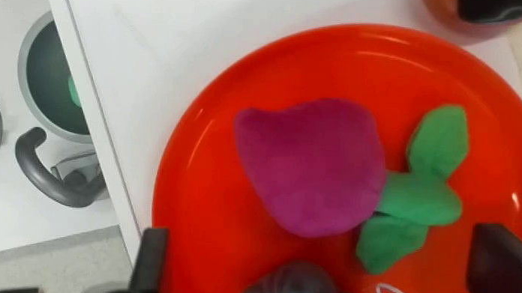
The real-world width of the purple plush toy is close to 5.9 cm.
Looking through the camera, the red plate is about 25.1 cm away.
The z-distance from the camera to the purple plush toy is 22.7 cm.
